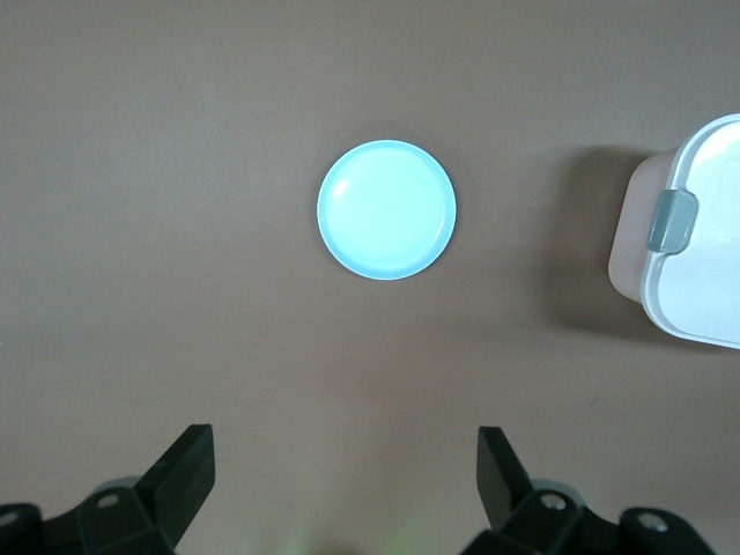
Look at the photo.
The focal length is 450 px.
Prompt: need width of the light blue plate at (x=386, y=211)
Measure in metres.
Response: 0.186

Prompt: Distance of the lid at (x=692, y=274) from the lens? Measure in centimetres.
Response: 47.2

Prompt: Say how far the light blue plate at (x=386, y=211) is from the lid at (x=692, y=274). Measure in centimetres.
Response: 36.0

